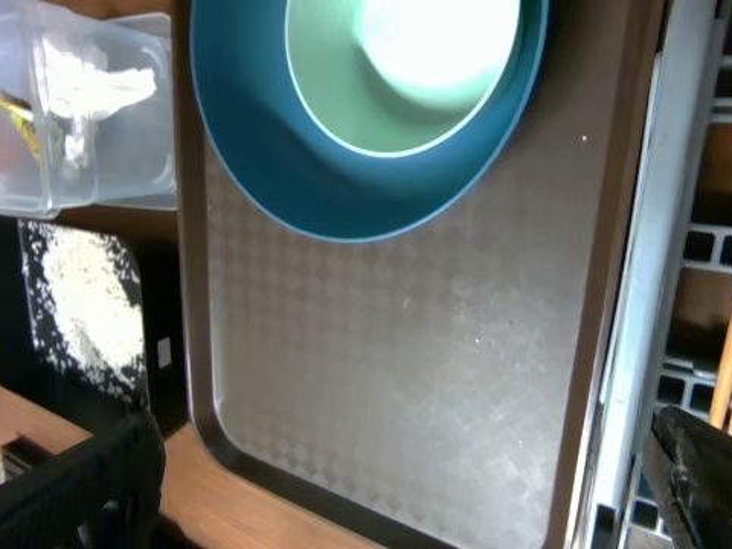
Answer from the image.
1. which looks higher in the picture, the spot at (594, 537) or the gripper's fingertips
The gripper's fingertips
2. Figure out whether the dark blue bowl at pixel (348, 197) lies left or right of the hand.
Left
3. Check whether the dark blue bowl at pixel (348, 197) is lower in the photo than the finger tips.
No
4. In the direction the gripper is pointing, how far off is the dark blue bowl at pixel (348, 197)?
8.2 in
